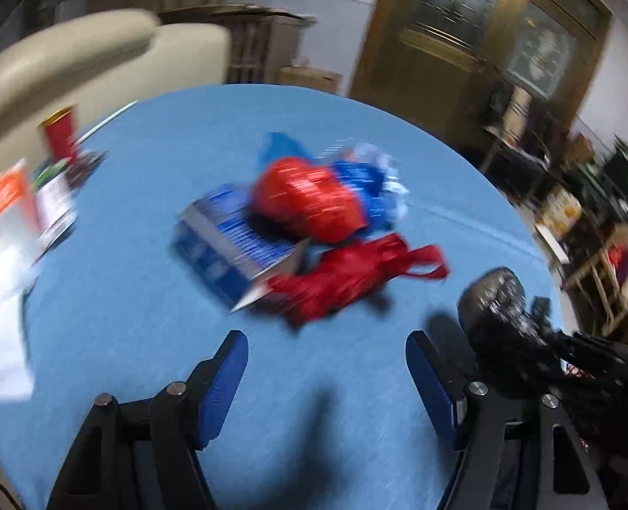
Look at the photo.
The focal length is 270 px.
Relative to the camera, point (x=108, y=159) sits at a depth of 29.2 centimetres.
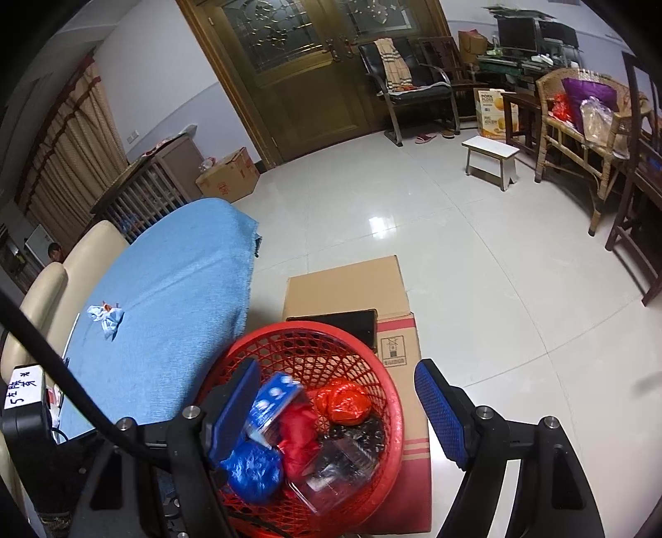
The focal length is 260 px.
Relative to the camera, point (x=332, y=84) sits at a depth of 181.6 centimetres.
